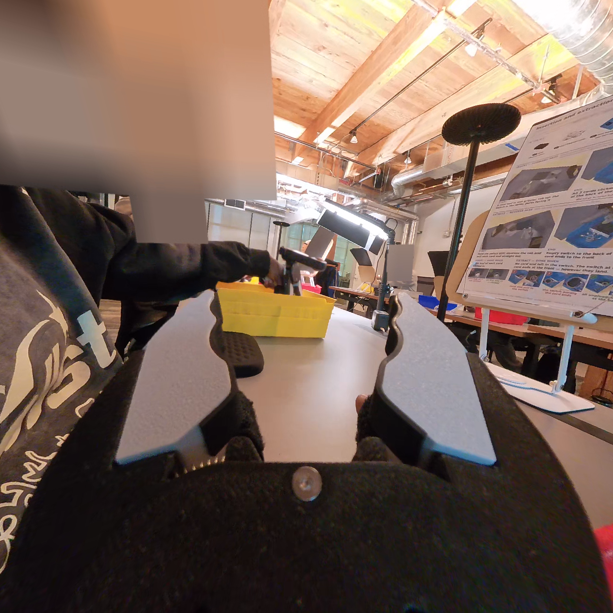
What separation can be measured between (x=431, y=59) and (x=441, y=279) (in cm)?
271.2

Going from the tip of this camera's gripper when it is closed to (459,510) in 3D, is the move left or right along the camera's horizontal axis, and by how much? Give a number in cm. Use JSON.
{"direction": "right", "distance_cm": 2.8}

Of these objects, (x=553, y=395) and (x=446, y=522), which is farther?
(x=553, y=395)

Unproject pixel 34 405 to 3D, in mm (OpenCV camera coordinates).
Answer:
(-217, 79, 205)

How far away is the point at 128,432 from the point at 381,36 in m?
4.041

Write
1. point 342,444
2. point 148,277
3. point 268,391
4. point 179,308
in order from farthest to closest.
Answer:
point 179,308, point 148,277, point 268,391, point 342,444

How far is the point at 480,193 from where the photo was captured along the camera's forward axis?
4.874 metres

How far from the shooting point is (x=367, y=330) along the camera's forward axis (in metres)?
0.856

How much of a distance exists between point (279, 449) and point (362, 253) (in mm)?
3013

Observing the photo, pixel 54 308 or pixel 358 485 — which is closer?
pixel 358 485

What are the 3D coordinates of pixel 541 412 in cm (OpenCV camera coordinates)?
(37.5, 16.8, 41.0)

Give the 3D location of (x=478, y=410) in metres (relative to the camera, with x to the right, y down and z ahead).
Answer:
(0.046, 0.028, 0.069)

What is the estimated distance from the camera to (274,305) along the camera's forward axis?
571 mm

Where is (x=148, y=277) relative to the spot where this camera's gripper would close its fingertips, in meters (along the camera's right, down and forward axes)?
(-0.293, -0.045, 0.333)

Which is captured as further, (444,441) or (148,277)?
(148,277)

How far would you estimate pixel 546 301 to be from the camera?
460 millimetres

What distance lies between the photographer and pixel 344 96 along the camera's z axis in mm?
3467

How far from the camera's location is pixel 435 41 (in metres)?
2.697

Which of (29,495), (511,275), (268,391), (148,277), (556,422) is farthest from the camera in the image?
(511,275)

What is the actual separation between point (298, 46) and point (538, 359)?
399.3 cm

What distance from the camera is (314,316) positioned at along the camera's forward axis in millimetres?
620

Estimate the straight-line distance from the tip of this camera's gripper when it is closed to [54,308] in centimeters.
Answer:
27.6

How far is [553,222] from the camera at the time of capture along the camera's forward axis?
19.30 inches

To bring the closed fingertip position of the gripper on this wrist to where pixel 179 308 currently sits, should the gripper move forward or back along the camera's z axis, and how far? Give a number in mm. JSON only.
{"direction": "forward", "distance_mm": 633}

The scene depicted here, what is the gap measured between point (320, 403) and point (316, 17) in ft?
12.573

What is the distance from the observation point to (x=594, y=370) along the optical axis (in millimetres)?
1969

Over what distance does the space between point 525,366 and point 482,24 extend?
3199 millimetres
